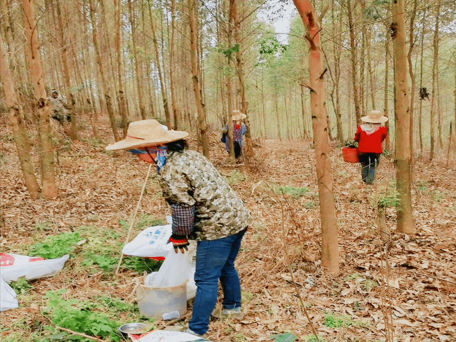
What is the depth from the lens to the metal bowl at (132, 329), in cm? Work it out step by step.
Edge pixels: (118, 328), (150, 328)
Real size across the line of sight ≈ 25.4 cm
Size in pixels = 150 - 118 = 32 px
Focal length ≈ 340 px
Depth = focal length × real size / size in pixels = 340 × 25.4 / 32 = 269.9 cm
